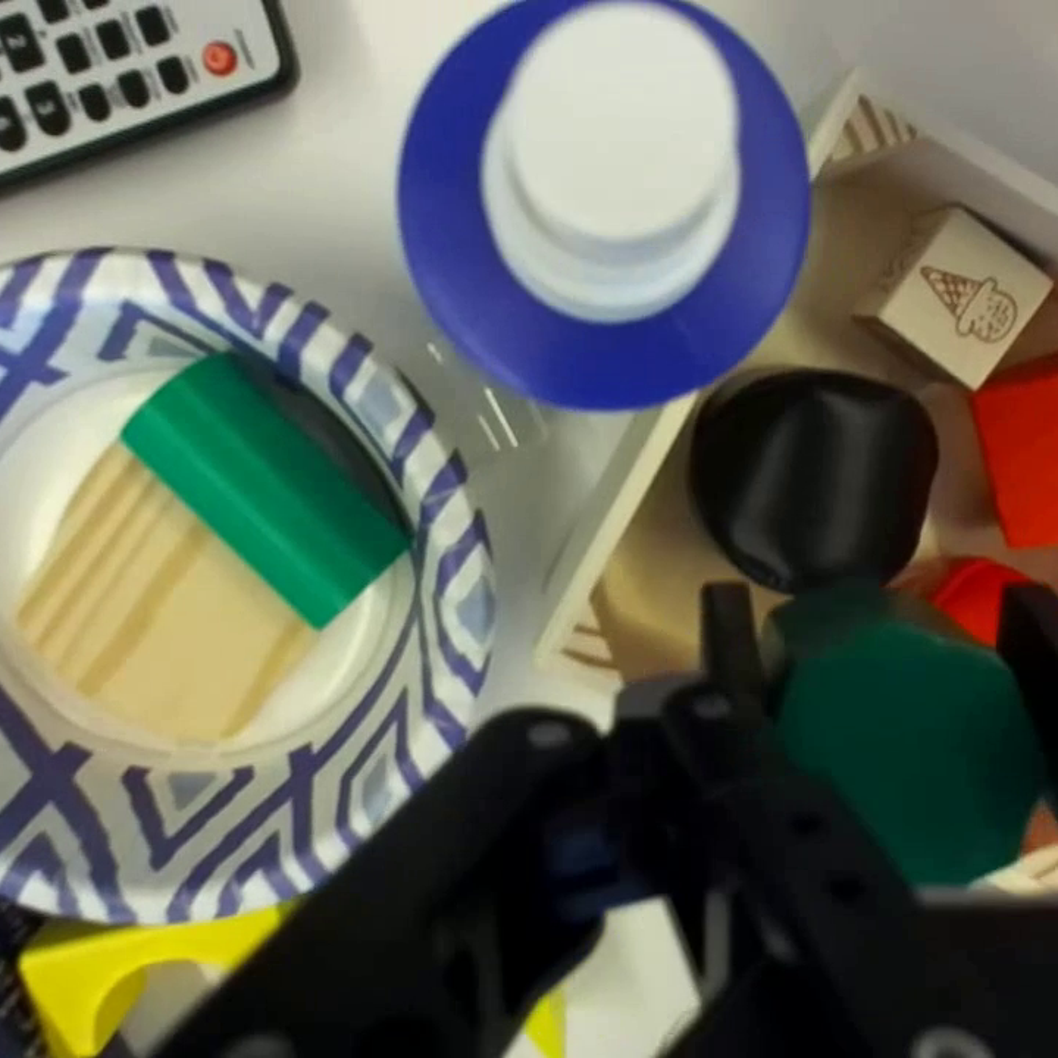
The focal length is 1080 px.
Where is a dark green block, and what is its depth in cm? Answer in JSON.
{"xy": [911, 735], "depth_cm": 14.5}
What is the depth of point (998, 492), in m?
0.262
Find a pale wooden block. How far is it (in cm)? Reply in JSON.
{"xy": [169, 603], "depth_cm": 26.5}
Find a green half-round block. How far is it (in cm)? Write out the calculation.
Location: (262, 494)
Edge pixels: (164, 385), (366, 589)
Size in the image = √((366 − 164)² + (589 − 385)²) = 287 px
Actual size ≈ 6.1 cm
Depth = focal length × actual size ÷ size in the image = 1080 × 6.1 ÷ 287 = 23.0 cm
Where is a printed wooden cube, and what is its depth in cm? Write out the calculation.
Location: (964, 299)
Edge pixels: (916, 355), (1001, 239)
Size in the image = √((1001 − 916)² + (355 − 239)²) = 144 px
Actual size ≈ 3.2 cm
Depth = focal length × actual size ÷ size in the image = 1080 × 3.2 ÷ 144 = 24.0 cm
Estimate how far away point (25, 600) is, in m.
0.261
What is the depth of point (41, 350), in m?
0.239
